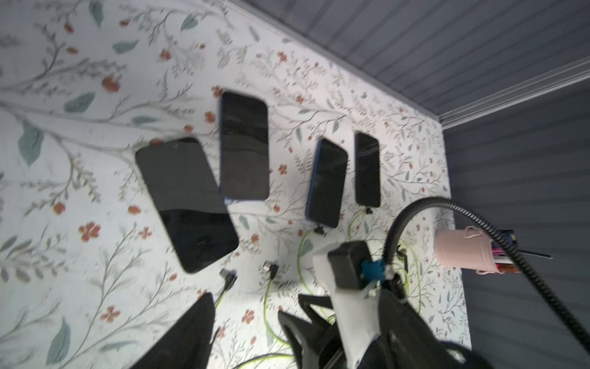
What is the true length of the black phone at (367,180), not its size in pixels?
5.8in
How far back from the lens is the black phone at (367,180)?
17.1in
